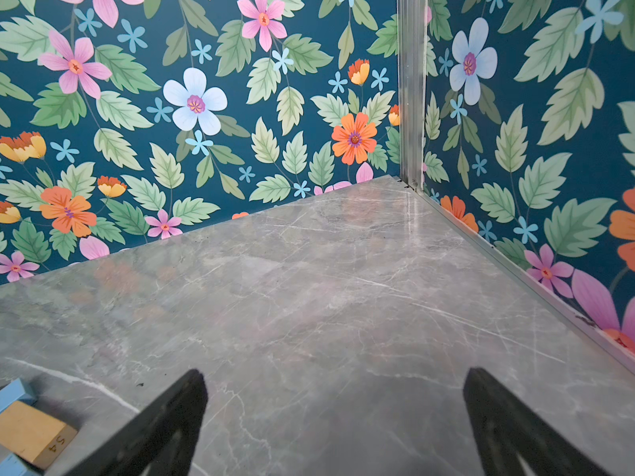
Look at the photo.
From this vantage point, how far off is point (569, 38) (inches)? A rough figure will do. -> Approximately 9 inches.
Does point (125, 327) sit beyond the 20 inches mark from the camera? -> no
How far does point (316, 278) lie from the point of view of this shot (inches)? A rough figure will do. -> Estimated at 13 inches.
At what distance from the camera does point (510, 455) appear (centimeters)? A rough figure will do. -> 8 centimeters, roughly.
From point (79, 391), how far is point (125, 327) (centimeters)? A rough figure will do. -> I get 7 centimeters.
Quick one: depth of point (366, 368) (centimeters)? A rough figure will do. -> Around 23 centimeters.
